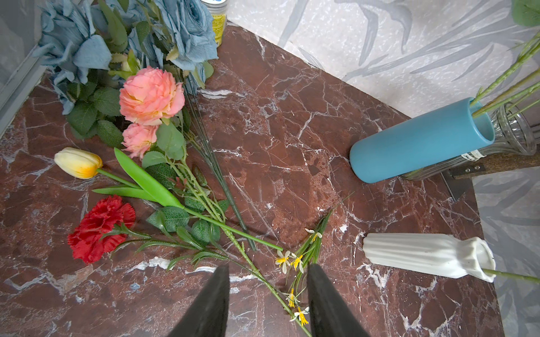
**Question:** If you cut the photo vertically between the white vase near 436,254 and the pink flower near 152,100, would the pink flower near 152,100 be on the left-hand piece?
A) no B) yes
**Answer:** B

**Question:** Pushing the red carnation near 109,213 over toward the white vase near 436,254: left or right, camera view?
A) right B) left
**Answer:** A

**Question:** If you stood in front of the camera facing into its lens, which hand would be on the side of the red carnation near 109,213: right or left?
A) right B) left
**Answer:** A

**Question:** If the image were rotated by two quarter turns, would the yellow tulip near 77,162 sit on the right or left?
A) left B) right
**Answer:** B

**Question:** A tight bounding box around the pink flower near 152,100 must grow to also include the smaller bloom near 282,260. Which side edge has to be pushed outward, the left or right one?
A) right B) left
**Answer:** A

